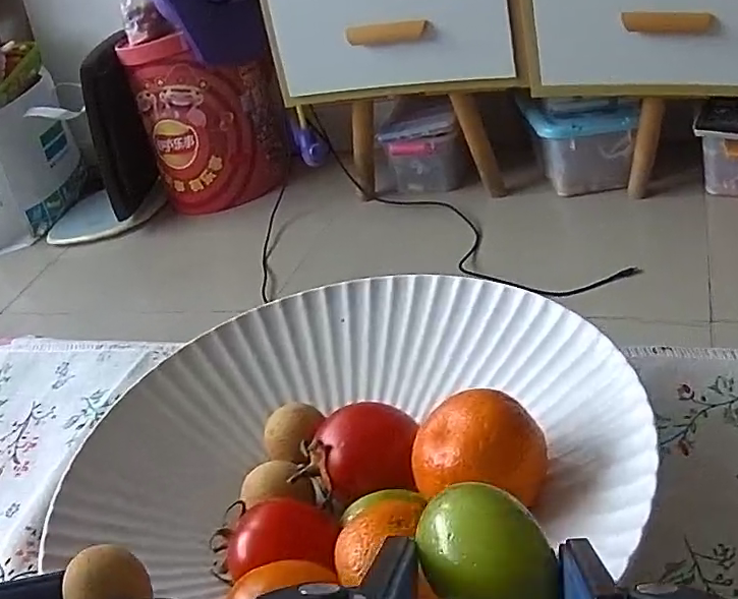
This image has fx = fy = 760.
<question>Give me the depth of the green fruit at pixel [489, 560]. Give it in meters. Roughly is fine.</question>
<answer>Around 0.12 m.</answer>
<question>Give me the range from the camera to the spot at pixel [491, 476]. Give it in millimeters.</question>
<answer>Depth: 206 mm.</answer>
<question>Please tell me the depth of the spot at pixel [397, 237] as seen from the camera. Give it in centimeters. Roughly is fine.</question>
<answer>Roughly 114 cm from the viewpoint.</answer>
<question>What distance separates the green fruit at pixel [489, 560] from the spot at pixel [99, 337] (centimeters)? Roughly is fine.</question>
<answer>Best guess: 108 cm.</answer>
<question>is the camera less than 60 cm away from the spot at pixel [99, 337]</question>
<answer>No</answer>
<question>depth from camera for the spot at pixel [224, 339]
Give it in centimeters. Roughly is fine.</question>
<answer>The spot at pixel [224, 339] sits about 32 cm away.</answer>
